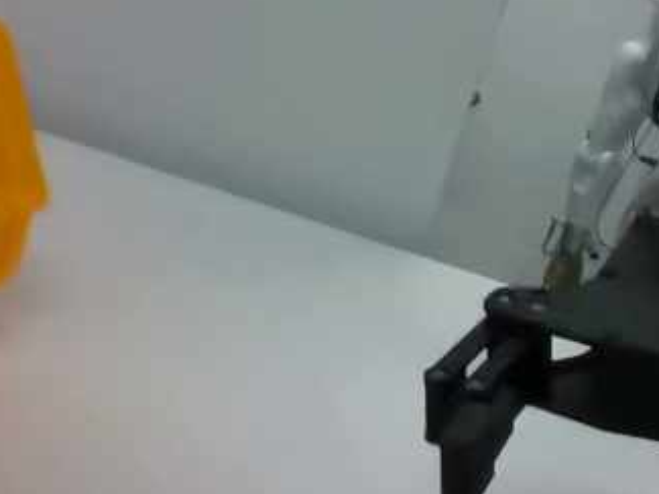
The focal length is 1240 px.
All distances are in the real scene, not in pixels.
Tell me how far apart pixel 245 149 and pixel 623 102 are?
60.55 inches

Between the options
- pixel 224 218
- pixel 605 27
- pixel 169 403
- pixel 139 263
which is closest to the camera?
pixel 169 403

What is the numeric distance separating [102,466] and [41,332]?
0.107 m

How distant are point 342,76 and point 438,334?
0.223 metres

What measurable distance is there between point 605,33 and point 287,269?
1958 mm

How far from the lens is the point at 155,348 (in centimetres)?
53.2

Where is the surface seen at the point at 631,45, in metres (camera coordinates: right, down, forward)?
(0.551, -0.368, 2.236)

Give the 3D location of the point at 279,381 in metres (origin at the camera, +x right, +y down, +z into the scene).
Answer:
(-0.021, 0.058, 0.537)

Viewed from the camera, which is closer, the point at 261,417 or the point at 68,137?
the point at 261,417

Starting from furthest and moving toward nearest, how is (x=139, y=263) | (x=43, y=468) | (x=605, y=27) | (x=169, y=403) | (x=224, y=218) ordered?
(x=605, y=27) → (x=224, y=218) → (x=139, y=263) → (x=169, y=403) → (x=43, y=468)

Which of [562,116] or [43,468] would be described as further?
[562,116]

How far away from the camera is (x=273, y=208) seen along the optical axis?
2.618 feet

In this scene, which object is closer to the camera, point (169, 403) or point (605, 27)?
point (169, 403)

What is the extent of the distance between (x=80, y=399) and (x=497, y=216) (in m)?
2.229

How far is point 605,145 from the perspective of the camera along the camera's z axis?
2288 mm

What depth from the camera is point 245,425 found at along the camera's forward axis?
19.17 inches

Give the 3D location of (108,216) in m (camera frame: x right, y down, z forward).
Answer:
(-0.121, -0.017, 0.686)

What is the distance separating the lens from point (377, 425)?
522 millimetres

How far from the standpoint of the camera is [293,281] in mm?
670

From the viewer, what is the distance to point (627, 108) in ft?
7.307

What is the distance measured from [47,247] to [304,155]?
247mm

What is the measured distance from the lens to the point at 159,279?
615 mm

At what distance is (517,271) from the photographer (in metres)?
2.629
